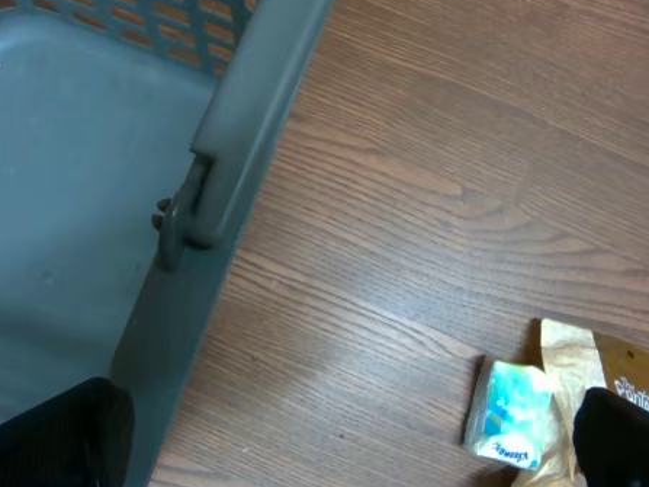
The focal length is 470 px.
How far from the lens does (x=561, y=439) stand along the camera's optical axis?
346 mm

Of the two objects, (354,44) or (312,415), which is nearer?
(312,415)

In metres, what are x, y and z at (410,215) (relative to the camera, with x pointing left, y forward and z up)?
(-0.072, 0.393, 0.023)

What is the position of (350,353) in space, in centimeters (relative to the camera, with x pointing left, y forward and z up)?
(-2.1, 37.5, -8.8)

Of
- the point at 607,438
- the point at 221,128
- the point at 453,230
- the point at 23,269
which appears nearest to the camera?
the point at 607,438

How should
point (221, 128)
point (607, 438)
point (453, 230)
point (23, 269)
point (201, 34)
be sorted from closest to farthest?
point (607, 438)
point (221, 128)
point (201, 34)
point (23, 269)
point (453, 230)

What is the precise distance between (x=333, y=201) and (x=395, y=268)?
0.075m

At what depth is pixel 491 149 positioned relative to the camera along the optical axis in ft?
1.331

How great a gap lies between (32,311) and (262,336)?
0.160 m

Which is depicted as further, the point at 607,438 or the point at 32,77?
the point at 32,77

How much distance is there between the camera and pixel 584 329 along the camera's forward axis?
0.380m

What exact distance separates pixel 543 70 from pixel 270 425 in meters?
0.388

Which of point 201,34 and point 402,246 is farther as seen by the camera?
point 402,246

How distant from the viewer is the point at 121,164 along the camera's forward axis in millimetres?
355

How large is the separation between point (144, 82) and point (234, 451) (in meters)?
0.288

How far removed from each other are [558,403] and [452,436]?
0.086 metres

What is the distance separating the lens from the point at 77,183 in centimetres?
35.0

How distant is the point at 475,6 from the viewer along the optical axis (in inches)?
16.67

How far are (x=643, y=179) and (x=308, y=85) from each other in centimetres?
31.4

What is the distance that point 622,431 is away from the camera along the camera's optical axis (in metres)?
0.078

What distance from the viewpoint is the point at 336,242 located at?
38.6 cm

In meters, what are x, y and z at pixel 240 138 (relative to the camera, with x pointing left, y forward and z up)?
(0.029, 0.165, 0.036)

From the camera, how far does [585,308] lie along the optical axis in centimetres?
39.2
